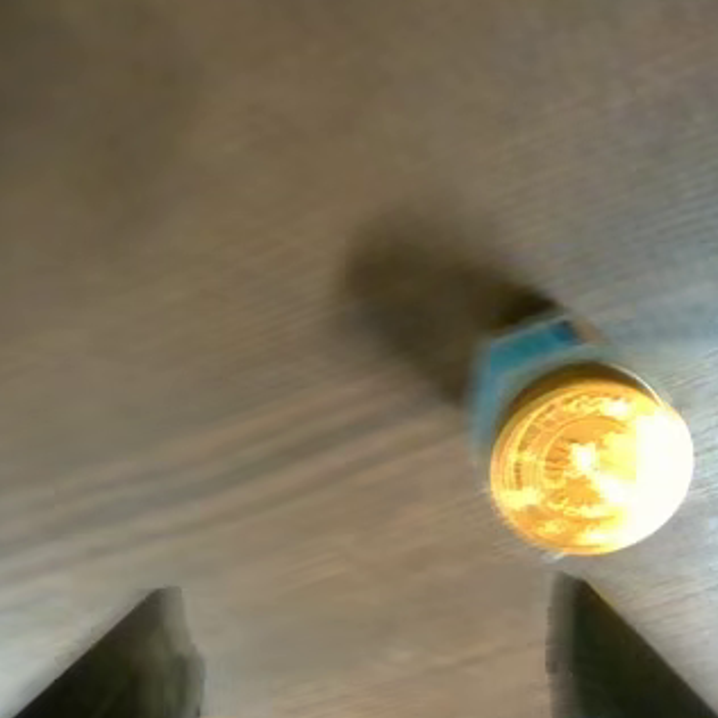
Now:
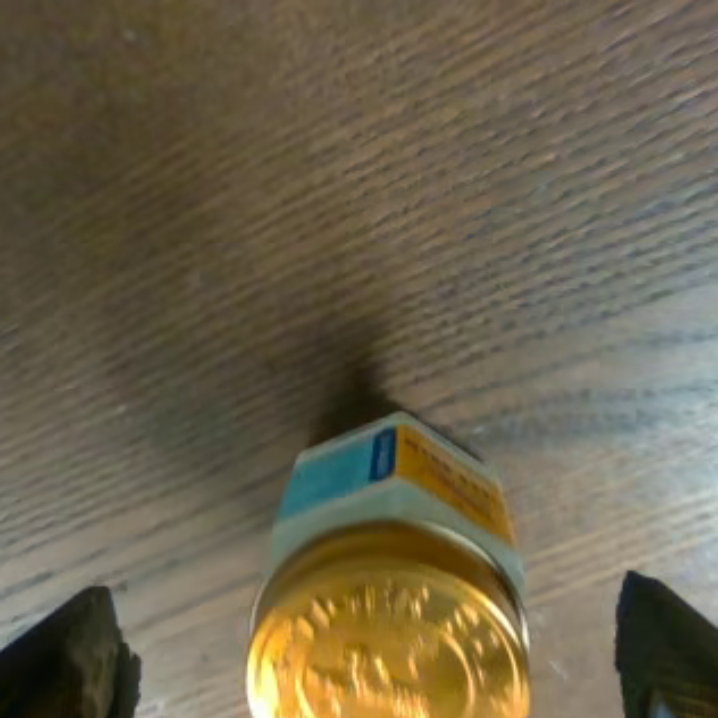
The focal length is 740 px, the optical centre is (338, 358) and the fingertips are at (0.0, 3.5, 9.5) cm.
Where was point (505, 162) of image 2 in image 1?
[662, 134]
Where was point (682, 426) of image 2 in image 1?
out of view
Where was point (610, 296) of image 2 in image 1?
out of view
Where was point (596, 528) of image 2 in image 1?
[698, 411]
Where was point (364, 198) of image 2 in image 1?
[559, 154]
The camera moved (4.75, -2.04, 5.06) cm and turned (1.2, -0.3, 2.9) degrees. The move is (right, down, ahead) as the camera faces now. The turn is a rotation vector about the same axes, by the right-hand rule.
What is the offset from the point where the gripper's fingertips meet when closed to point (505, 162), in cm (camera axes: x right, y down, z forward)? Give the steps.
Match in image 1: (662, 134)
Lens distortion: small
Without the rotation = (662, 134) rotated by (-1.2, 0.3, -2.9) degrees = (653, 134)
Disparity in x = 653 - 505 = 148 px
Pixels from centre = 653 - 338 = 315 px
Depth = (focal length * move right - pixels from centre * move ahead) / disparity = (740 * 4.75 - 315 * 5.06) / 148 = (3515 - 1593.9) / 148 = 1921.1 / 148 = 13.0 cm
Right of the camera = (x - centre x) * depth / focal length = (505 - 338) * 13.0 / 740 = 2.9 cm
Down from the camera = (y - centre y) * depth / focal length = (162 - 358) * 13.0 / 740 = -3.4 cm
From the fingertips = (right, down, depth) - fingertips = (2.9, -3.4, 13.0) - (0.0, 3.5, 9.5) = (2.9, -6.9, 3.5) cm
Between the fingers? no
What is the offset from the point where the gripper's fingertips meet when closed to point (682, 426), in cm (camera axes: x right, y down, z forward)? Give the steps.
Match in image 1: out of view, so can't triangulate
Estimated depth: about 13.9 cm
Right of the camera = (x - centre x) * depth / focal length = (682 - 338) * 13.9 / 740 = 6.5 cm
Down from the camera = (y - centre y) * depth / focal length = (426 - 358) * 13.9 / 740 = 1.3 cm
From the fingertips = (right, down, depth) - fingertips = (6.5, 1.3, 13.9) - (0.0, 3.5, 9.5) = (6.5, -2.2, 4.4) cm
Between the fingers? no
